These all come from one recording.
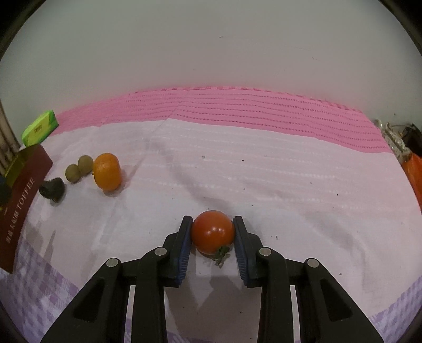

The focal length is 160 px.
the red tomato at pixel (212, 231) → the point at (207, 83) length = 32 centimeters.
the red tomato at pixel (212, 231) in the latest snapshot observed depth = 10 centimeters.
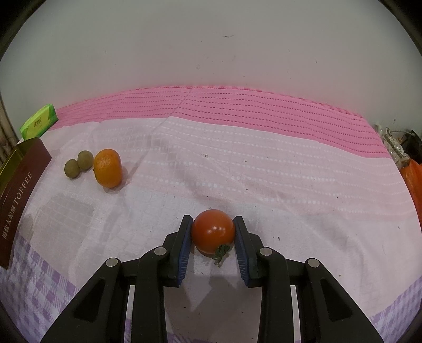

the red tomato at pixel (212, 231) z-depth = 10 centimeters.
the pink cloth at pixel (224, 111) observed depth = 25 centimeters.
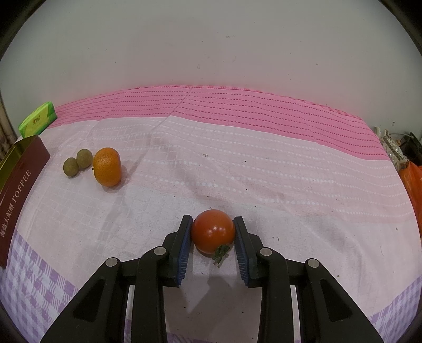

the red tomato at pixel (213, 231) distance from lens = 10 centimeters.
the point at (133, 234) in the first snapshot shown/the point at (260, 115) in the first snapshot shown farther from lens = The point at (260, 115) in the first snapshot shown.
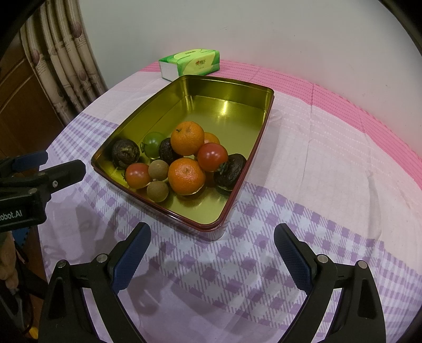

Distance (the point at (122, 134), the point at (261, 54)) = 44 centimeters.
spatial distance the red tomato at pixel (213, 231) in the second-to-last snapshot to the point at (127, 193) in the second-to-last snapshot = 9 centimeters.
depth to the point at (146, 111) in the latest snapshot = 23 centimeters.
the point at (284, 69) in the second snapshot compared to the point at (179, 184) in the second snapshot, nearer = The point at (179, 184) in the second snapshot.
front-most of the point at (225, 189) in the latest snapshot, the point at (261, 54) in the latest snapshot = The point at (225, 189) in the latest snapshot.
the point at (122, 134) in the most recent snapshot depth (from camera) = 20 centimeters.
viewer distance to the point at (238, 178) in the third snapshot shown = 16 centimeters.
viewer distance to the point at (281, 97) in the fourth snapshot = 29 centimeters.
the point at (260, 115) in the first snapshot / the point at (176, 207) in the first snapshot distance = 20 centimeters.
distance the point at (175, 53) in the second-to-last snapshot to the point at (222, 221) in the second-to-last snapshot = 35 centimeters.
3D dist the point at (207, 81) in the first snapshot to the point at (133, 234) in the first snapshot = 33 centimeters.
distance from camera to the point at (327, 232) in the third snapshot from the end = 12 centimeters.
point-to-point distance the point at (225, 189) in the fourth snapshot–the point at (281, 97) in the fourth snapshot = 25 centimeters.
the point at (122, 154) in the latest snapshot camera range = 19 centimeters.
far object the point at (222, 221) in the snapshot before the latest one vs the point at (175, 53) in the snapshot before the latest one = The point at (175, 53) in the snapshot before the latest one.
